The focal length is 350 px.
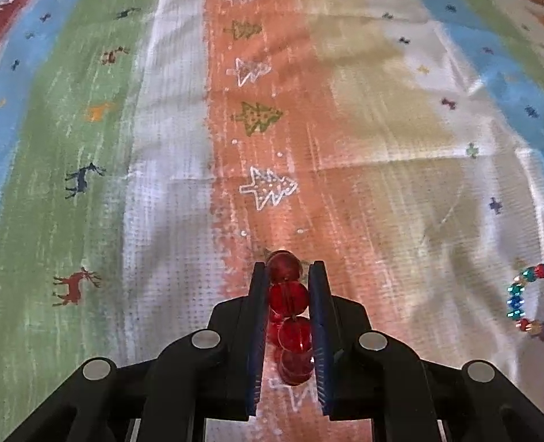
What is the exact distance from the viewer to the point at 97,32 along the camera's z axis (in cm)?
32.9

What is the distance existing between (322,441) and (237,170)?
0.640 feet

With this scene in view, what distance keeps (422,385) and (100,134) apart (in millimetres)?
287

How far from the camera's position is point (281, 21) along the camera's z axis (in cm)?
35.5

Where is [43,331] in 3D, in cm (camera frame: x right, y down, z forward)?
(-14.9, 7.6, 18.9)

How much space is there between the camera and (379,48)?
346mm

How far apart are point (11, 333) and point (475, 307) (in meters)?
0.325

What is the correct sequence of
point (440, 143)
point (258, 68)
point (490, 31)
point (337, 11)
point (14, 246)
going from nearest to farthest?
point (14, 246), point (440, 143), point (258, 68), point (337, 11), point (490, 31)

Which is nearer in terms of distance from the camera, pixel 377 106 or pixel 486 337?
pixel 486 337

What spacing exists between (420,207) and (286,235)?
0.352 feet

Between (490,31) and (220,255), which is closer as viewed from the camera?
(220,255)

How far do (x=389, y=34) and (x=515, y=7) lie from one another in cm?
42.7

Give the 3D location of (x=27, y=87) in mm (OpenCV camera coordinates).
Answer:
(-258, -131, 284)

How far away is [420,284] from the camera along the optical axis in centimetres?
23.0

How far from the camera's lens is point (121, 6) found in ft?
1.162

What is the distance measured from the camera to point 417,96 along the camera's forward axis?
0.312 meters

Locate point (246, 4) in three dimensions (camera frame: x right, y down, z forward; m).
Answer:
(-0.033, -0.257, 0.365)

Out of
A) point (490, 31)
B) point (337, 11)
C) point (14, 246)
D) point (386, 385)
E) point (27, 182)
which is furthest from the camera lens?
point (490, 31)

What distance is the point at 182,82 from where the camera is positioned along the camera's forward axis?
0.987 ft

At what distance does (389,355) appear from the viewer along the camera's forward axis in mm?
73

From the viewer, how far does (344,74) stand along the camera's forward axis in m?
0.318

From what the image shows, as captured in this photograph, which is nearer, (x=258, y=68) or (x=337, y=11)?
(x=258, y=68)

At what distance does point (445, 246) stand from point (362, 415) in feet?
0.682
